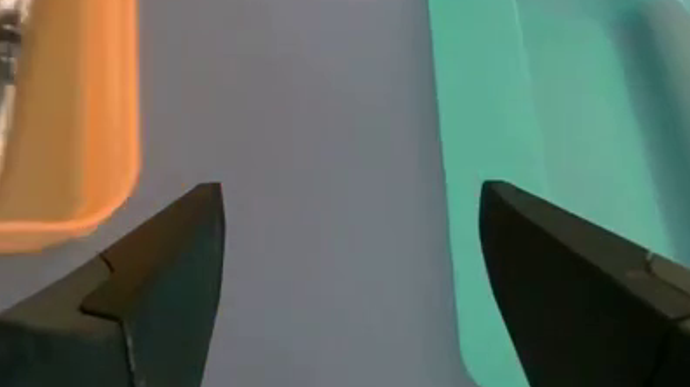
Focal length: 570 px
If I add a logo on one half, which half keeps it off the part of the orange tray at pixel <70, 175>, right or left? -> right
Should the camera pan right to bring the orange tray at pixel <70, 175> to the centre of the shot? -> no
